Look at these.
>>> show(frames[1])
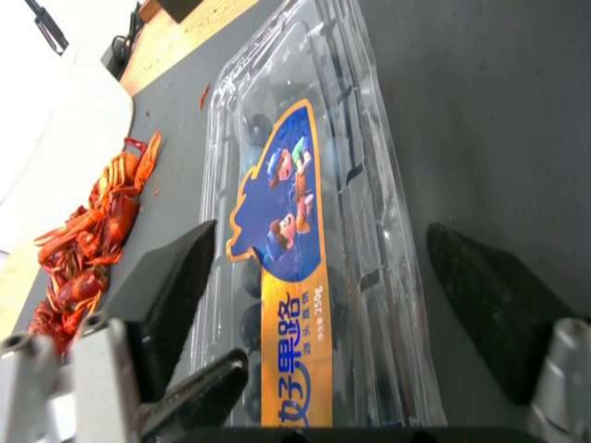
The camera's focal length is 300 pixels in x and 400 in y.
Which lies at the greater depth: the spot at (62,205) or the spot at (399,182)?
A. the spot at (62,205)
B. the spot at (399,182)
A.
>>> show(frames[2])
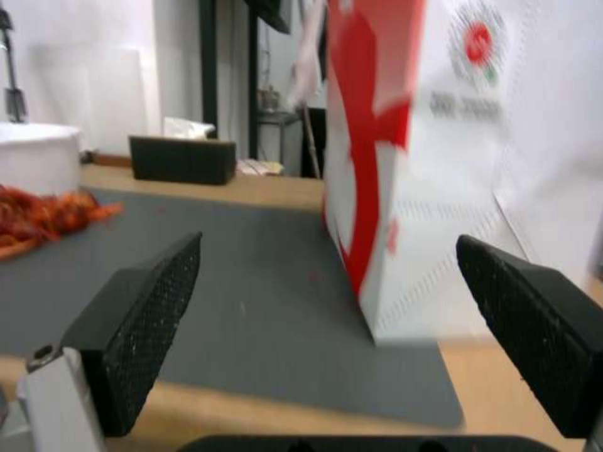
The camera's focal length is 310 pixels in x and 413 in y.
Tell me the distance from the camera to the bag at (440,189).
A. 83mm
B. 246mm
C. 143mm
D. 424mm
B.
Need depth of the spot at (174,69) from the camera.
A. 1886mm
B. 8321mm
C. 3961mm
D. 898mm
D.
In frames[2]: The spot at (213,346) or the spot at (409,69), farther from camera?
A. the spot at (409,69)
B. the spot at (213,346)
B.
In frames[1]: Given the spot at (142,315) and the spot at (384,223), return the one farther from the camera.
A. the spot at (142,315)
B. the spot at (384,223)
B.
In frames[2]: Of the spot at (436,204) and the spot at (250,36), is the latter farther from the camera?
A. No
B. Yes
B.
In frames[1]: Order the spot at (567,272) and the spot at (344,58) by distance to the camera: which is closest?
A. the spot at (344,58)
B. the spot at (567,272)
B.
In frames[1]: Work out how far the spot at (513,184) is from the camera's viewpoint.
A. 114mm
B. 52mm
A.
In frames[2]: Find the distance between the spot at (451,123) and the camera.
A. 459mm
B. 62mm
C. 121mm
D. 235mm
D.
